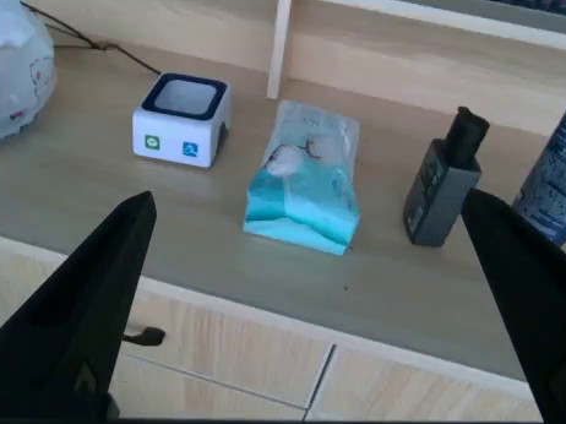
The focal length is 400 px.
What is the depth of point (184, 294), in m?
0.366
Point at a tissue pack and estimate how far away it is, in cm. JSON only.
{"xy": [301, 206], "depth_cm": 37.4}
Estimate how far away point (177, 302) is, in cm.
37.7
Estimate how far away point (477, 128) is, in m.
0.364
